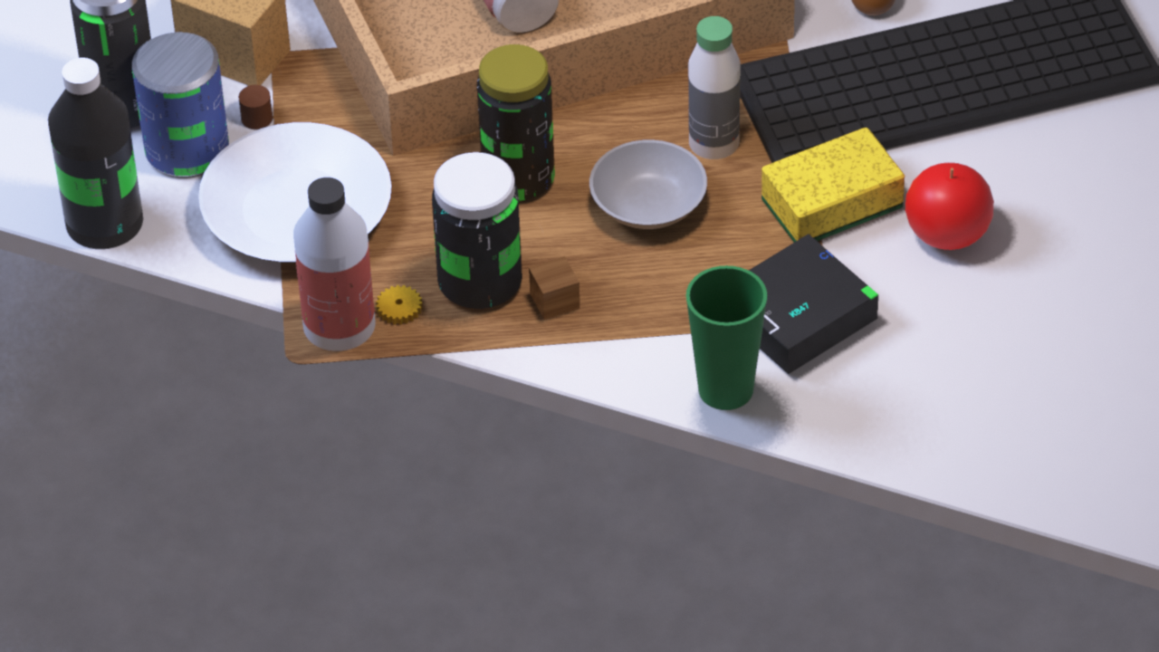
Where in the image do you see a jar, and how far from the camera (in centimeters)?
[518,115], 337.6 centimeters

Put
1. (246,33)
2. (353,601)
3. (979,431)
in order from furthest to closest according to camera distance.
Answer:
(353,601) > (246,33) > (979,431)

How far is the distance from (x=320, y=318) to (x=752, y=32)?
50.6 centimetres

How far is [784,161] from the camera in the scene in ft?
11.248

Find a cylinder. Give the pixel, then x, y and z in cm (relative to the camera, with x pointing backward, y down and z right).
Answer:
(255,107), at (-350.6, -19.1, -28.2)

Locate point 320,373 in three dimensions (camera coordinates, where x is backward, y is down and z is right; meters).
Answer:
(-4.481, 0.053, -0.288)

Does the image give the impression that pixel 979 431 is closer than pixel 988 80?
Yes

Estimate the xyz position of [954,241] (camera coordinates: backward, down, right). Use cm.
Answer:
(-337.7, -7.1, 31.5)

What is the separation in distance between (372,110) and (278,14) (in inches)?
4.77

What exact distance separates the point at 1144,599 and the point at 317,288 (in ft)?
4.224

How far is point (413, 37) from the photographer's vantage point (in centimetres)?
359.4

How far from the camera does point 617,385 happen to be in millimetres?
3318

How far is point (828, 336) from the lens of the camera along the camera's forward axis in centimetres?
332.4

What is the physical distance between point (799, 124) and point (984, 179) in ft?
0.616

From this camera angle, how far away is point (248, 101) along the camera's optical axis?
3.510 metres

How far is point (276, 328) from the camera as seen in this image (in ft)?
11.161

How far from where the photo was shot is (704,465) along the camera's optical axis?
172.40 inches

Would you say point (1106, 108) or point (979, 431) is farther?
point (1106, 108)

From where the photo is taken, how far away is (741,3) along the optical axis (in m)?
3.529
